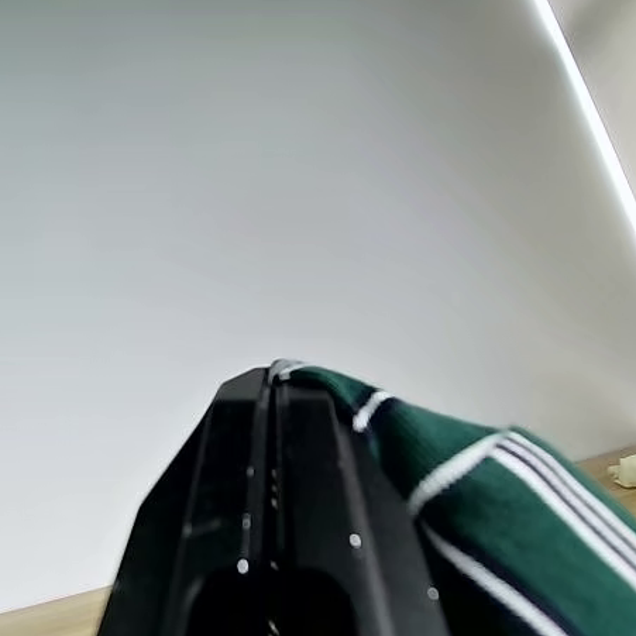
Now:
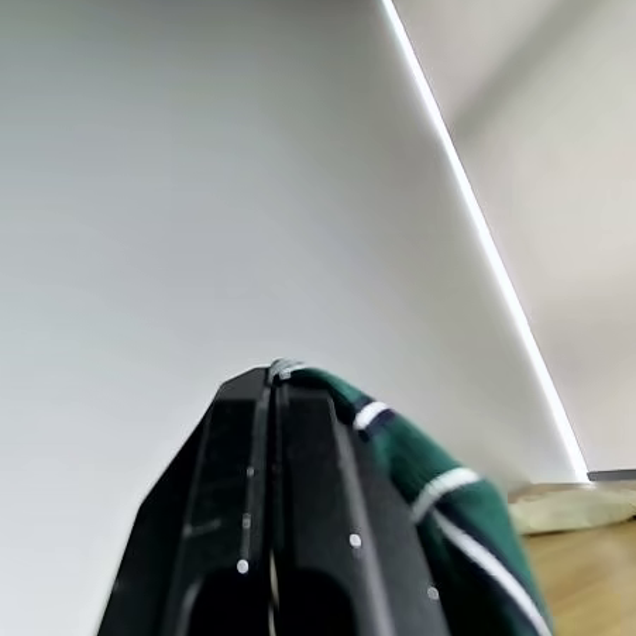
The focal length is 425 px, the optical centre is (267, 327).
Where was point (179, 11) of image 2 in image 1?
out of view
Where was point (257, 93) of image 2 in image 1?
[349, 22]
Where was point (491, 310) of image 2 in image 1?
[615, 241]
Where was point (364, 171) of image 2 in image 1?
[468, 94]
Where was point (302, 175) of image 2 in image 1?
[399, 106]
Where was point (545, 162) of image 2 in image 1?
out of view
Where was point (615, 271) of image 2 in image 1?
out of view
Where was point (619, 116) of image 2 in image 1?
out of view
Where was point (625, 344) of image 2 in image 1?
out of view
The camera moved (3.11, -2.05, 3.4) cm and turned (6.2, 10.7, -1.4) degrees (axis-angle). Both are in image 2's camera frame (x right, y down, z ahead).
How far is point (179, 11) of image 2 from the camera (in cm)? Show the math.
Match in image 1: out of view, so can't triangulate
Estimated depth ≈ 85.9 cm
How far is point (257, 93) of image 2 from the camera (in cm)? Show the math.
Match in image 1: (349, 22)
Lens distortion: small
Without the rotation = (349, 22) rotated by (-6.2, -10.7, 1.4) degrees = (272, 93)
Parallax in x = 272 − 257 = 15 px
Pixels from centre = 272 − 267 = 5 px
Depth = (focal length × move right − pixels from centre × move ahead) / parallax = (425 × 3.11 − 5 × 3.4) / 15 = (1321.75 − 17) / 15 = 1304.75 / 15 = 87.0 cm
